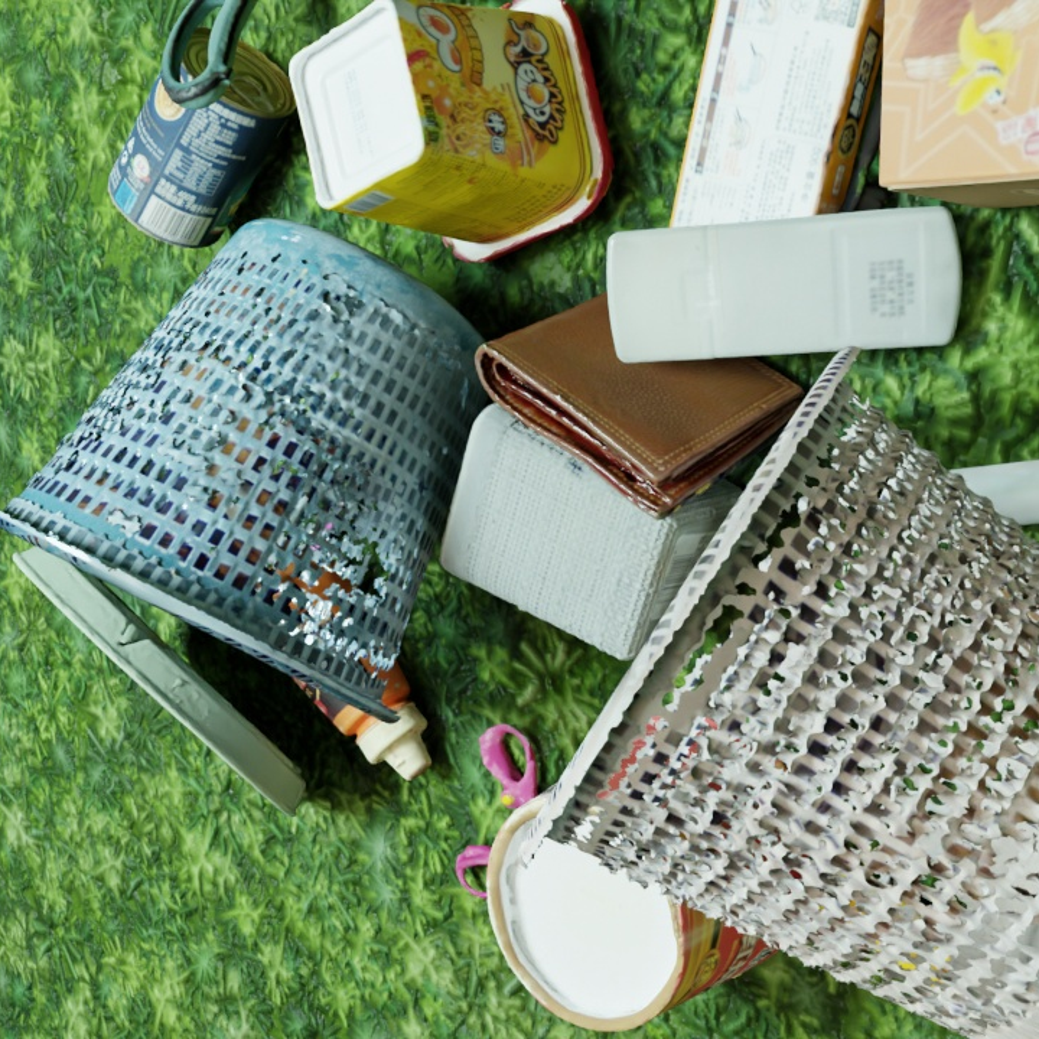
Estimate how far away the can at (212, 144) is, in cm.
79.9
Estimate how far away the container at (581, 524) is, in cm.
63.9
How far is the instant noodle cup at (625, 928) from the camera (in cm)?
62.8
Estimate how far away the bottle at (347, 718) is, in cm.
78.7
